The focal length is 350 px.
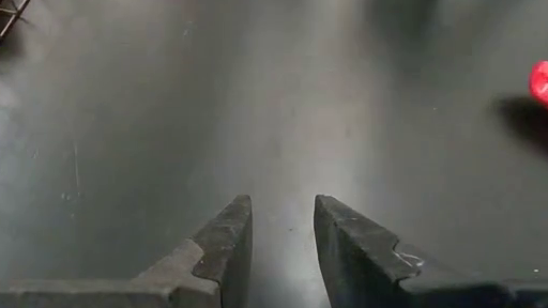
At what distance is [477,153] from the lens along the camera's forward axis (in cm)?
25.8

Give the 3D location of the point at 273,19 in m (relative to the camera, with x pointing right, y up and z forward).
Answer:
(-0.001, 0.116, 0.296)

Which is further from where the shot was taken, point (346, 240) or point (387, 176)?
point (387, 176)

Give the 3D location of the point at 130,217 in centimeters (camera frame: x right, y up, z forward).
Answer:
(-10.0, -4.4, 23.3)

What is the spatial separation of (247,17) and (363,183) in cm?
17.0

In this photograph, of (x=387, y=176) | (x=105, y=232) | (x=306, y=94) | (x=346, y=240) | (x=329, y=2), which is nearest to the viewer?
(x=346, y=240)

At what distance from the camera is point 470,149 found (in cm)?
25.8

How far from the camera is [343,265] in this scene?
3.19 inches

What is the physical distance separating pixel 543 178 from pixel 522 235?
4.7 cm

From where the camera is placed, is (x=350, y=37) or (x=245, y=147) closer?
(x=245, y=147)

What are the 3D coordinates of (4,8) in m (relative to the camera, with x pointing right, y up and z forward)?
(-0.244, 0.133, 0.294)

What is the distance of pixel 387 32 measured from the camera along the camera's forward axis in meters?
0.294

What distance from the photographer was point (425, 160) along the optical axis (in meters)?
0.254

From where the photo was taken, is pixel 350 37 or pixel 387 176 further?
pixel 350 37

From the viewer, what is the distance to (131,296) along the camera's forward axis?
0.112ft

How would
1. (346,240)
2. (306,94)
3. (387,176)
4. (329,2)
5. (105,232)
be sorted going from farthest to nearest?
(329,2)
(306,94)
(387,176)
(105,232)
(346,240)

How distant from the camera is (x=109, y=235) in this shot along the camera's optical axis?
0.228 metres

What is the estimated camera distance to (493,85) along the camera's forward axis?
0.912ft

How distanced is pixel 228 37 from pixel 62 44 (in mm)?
143

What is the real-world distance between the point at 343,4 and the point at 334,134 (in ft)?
0.408

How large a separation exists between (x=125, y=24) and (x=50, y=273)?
20.6 centimetres

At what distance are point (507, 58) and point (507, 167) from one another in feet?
0.313

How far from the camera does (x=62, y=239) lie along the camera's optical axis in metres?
0.226
